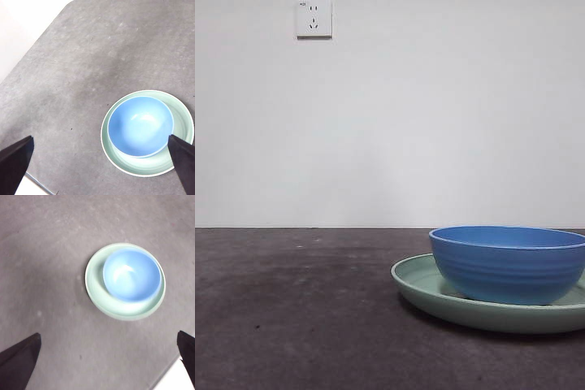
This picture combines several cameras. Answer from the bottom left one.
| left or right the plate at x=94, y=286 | left |
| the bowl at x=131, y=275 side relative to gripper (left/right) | right |
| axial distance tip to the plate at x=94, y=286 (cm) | 31.8 |
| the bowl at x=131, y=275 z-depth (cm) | 46.9 |
